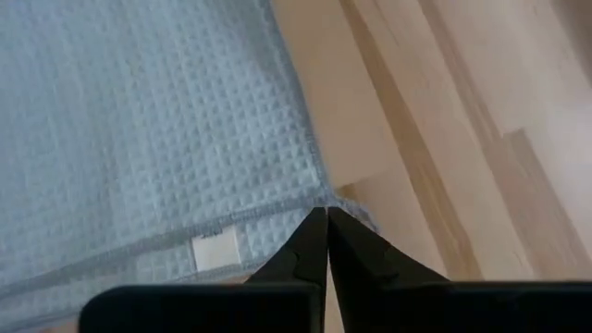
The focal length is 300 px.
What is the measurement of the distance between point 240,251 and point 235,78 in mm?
100

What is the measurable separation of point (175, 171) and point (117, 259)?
0.058m

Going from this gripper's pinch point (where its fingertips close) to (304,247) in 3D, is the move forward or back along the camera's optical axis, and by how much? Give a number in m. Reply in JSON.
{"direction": "back", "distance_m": 0.037}

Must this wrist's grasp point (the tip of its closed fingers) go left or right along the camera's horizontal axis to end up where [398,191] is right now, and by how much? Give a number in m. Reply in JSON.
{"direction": "right", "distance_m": 0.046}

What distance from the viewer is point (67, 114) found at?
178 millimetres

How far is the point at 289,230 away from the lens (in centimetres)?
16.5

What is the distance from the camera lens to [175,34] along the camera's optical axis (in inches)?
7.19

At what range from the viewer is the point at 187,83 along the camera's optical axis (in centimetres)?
17.8

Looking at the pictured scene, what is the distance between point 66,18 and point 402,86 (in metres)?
0.213

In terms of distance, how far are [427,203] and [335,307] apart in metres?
0.076

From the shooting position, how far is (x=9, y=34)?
0.186 metres

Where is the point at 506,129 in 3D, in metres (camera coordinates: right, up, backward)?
(0.119, 0.022, -0.168)

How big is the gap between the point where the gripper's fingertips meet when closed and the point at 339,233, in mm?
28

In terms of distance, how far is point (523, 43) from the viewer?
0.175 m

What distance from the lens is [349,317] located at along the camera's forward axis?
0.076 m

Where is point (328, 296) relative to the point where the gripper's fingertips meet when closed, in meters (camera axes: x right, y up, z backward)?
(0.006, -0.051, -0.051)

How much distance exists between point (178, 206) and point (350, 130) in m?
0.107

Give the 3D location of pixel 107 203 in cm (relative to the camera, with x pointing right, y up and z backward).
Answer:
(-10.9, -2.0, -17.0)

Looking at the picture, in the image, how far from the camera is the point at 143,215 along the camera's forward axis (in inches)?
6.63

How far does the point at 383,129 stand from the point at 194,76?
0.116 meters

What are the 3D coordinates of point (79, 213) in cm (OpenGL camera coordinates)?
(-12.5, -2.6, -17.0)

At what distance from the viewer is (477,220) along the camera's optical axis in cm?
16.3
